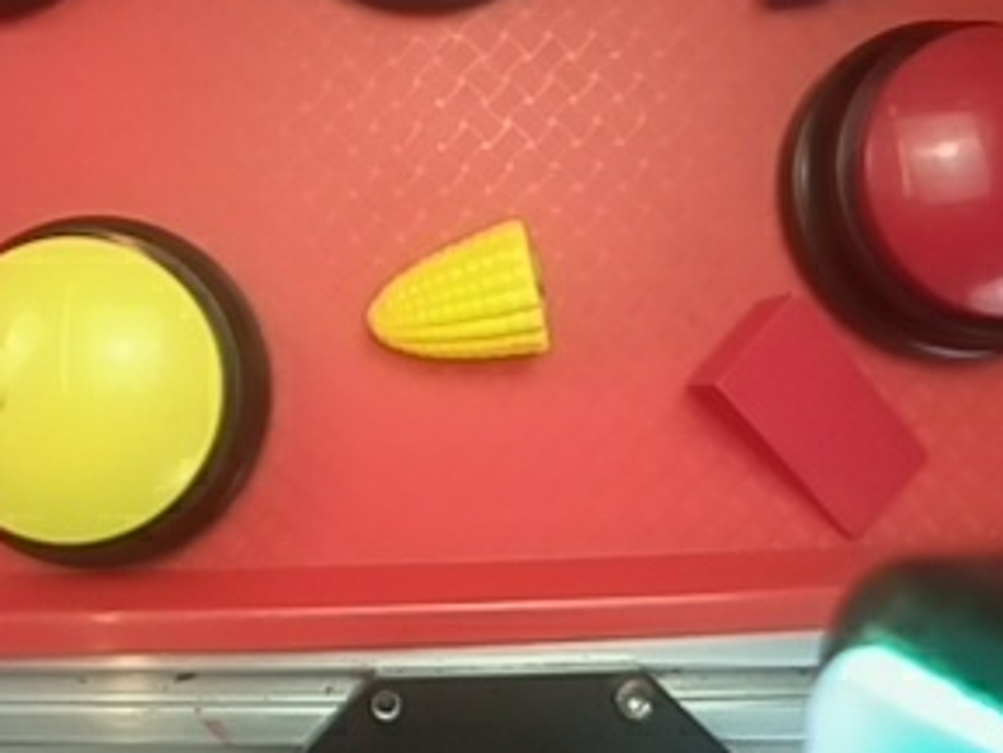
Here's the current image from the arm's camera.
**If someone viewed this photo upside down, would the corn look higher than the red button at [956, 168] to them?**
Yes

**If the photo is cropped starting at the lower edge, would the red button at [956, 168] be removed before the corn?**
No

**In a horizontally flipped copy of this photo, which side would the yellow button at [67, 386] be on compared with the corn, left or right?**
Right

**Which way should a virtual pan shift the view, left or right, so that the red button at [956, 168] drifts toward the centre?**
Right

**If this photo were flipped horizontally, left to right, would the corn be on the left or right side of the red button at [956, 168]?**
Right

